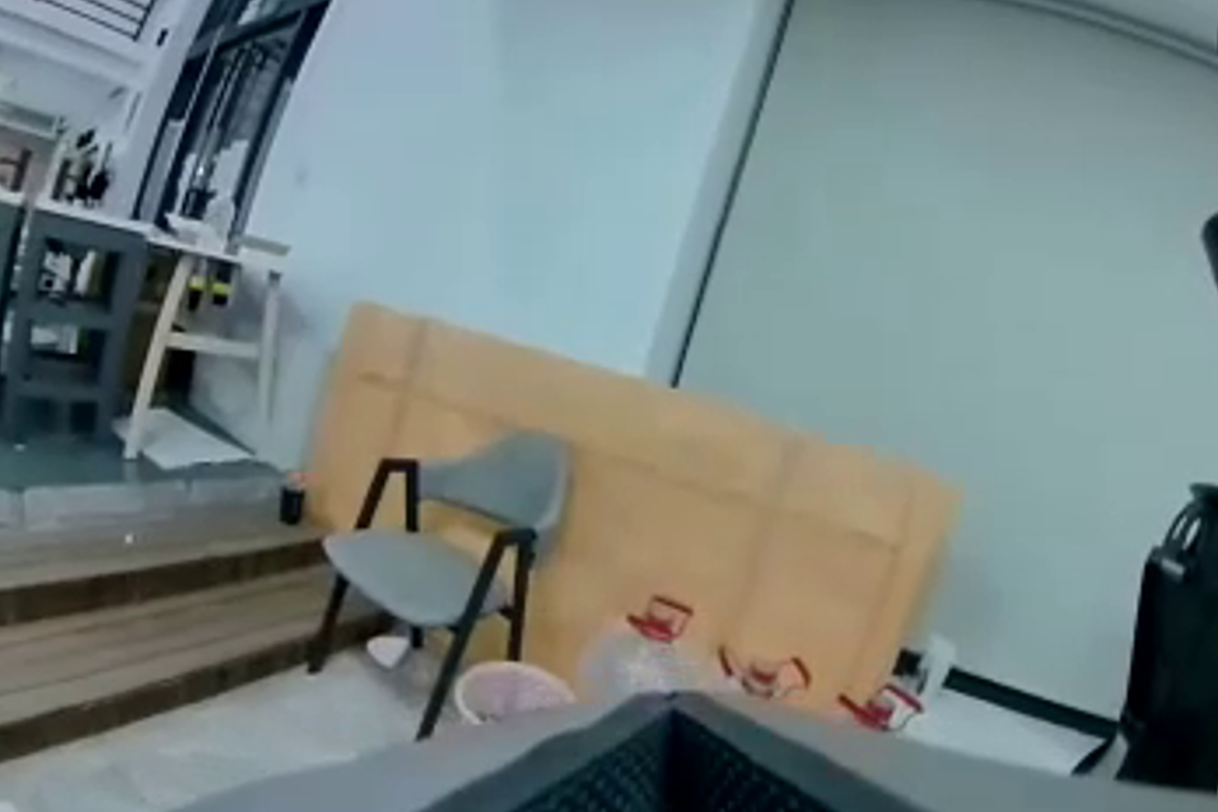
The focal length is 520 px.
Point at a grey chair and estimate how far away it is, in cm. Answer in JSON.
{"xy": [414, 572], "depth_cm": 102.1}
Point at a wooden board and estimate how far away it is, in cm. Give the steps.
Pixel: (663, 477)
Edge pixels: (575, 675), (658, 385)
Size in pixels = √((658 − 575)² + (675 − 385)²) = 302 px
True size ≈ 66.2 cm
Depth = focal length × true size ÷ size in pixels = 520 × 66.2 ÷ 302 = 114.0 cm
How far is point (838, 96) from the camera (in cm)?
121.4
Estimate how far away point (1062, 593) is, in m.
1.059
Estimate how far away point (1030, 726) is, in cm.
107.9
